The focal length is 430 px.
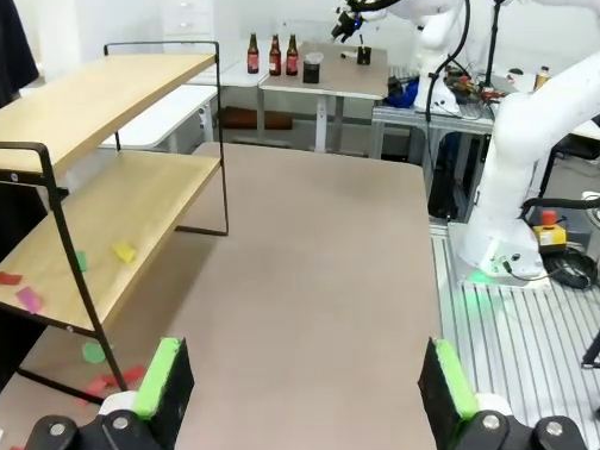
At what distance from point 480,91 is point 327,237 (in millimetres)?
1771

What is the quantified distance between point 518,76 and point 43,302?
2837 mm

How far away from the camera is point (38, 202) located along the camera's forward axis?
29.72 inches

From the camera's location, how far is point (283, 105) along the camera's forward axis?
3.722 metres

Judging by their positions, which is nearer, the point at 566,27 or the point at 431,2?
the point at 431,2

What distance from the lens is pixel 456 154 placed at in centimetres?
256.3

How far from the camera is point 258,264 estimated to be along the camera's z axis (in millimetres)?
748

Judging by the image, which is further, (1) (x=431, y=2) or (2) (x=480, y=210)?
(2) (x=480, y=210)

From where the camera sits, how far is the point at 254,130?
3.426 metres

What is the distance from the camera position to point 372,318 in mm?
648

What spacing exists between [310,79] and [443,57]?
0.643 metres

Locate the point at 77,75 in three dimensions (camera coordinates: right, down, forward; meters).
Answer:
(-0.315, -0.211, 0.531)

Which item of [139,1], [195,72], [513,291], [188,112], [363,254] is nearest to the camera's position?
[195,72]

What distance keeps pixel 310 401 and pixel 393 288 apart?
261 millimetres

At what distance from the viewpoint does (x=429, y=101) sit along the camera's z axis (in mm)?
1867

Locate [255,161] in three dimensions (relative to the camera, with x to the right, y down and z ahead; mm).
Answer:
(-112, -160, 1074)

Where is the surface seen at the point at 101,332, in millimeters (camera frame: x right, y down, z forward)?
(-200, 109, 397)

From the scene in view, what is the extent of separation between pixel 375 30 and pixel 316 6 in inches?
20.97

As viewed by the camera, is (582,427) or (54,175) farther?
(582,427)

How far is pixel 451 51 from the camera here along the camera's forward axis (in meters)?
1.765

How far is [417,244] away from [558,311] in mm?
397

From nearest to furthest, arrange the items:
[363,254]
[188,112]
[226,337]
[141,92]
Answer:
[141,92] < [226,337] < [363,254] < [188,112]

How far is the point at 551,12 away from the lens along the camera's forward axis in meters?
2.869
